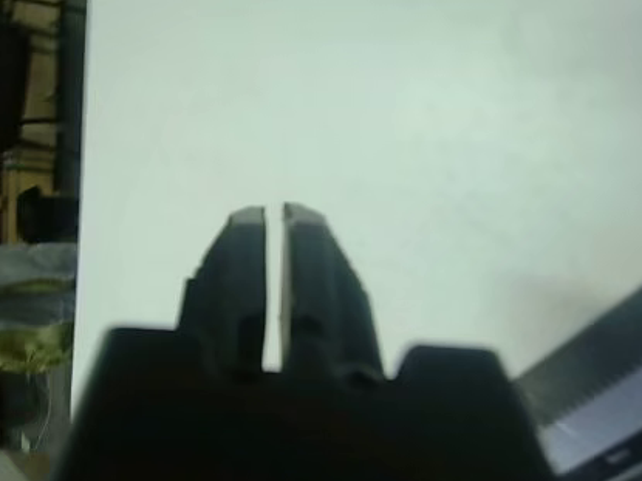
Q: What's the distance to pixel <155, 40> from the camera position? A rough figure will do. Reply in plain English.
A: The camera is 34 cm from pixel <155, 40>.
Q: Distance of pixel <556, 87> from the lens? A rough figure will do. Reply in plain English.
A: 17 cm.
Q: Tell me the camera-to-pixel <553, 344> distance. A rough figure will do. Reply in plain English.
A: Its depth is about 17 cm.
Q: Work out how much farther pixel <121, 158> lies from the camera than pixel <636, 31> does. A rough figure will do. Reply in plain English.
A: Pixel <121, 158> is 23 cm farther back.
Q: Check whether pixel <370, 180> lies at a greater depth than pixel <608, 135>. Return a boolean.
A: true
